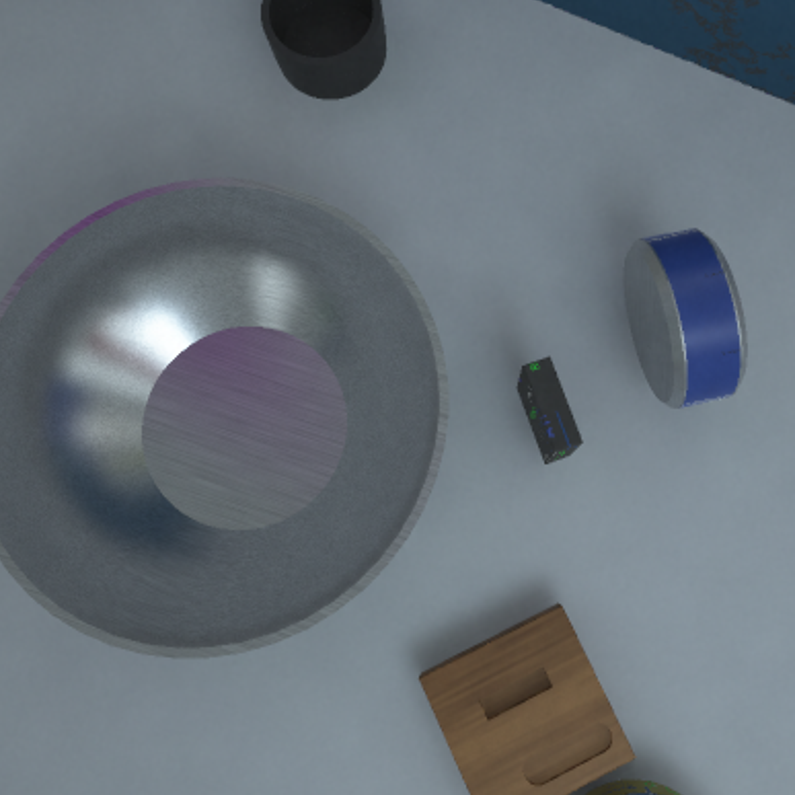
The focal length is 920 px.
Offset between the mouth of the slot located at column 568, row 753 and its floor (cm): 0.5
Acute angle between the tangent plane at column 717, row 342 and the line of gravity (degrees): 59
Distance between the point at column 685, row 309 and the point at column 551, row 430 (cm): 8.1
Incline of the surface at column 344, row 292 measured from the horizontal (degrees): 46
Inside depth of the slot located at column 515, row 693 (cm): 0.8
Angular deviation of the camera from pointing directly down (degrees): 11
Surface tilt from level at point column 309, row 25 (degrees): 1
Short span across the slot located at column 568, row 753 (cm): 1.4
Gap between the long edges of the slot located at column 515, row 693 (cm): 1.0
